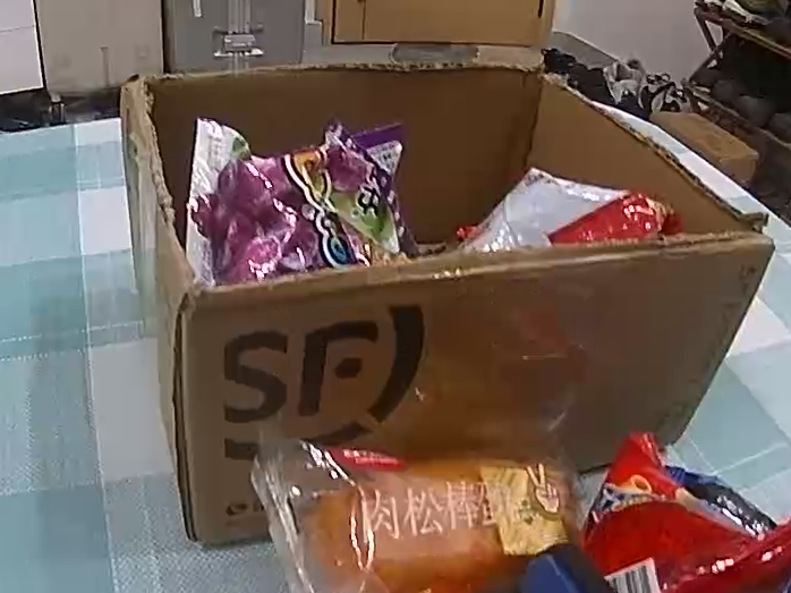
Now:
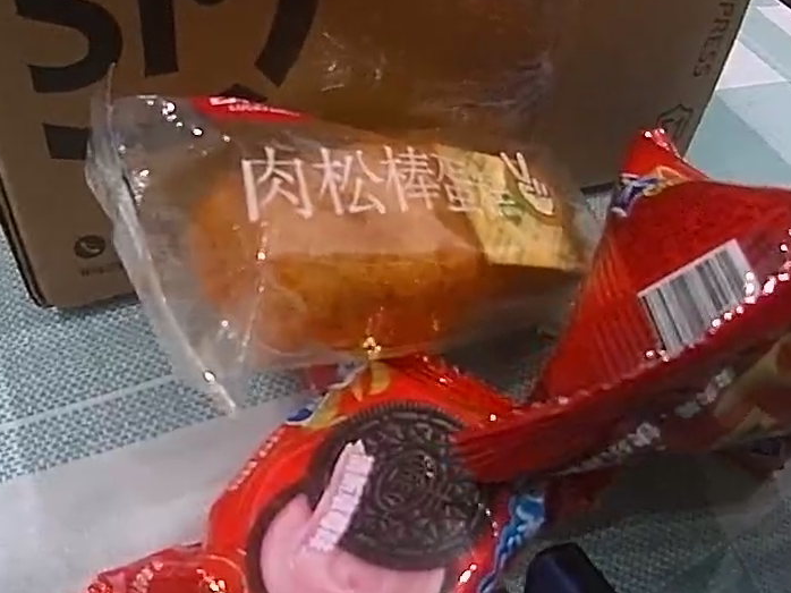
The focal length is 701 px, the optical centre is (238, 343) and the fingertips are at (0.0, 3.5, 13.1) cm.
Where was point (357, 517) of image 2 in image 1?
out of view
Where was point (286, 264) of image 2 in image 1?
[380, 566]
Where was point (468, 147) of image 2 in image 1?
[504, 463]
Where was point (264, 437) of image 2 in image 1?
out of view
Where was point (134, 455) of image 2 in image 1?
out of view
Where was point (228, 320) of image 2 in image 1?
out of view
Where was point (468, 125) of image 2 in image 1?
[509, 440]
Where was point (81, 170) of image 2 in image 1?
[247, 472]
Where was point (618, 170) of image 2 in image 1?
[610, 466]
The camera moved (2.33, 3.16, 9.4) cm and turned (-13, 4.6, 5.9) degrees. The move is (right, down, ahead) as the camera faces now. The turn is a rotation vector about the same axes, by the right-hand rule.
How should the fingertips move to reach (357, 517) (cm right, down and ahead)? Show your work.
In image 1: out of view, so can't triangulate
Depth by eye: about 14.1 cm
Right of the camera = (x - centre x) * depth / focal length = (357 - 238) * 14.1 / 701 = 2.4 cm
Down from the camera = (y - centre y) * depth / focal length = (517 - 343) * 14.1 / 701 = 3.5 cm
From the fingertips = (right, down, depth) - fingertips = (2.4, 3.5, 14.1) - (0.0, 3.5, 13.1) = (2.4, 0.0, 1.0) cm
Would the fingertips close on that exact spot? maybe
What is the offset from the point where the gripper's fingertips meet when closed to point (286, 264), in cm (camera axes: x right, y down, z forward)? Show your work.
In image 1: (380, 566)
Lens distortion: too large to triangulate
Depth by eye: about 13.6 cm
Right of the camera = (x - centre x) * depth / focal length = (286 - 238) * 13.6 / 701 = 0.9 cm
Down from the camera = (y - centre y) * depth / focal length = (264 - 343) * 13.6 / 701 = -1.5 cm
From the fingertips = (right, down, depth) - fingertips = (0.9, -1.5, 13.6) - (0.0, 3.5, 13.1) = (0.9, -5.0, 0.5) cm
Would the fingertips close on that exact spot? no
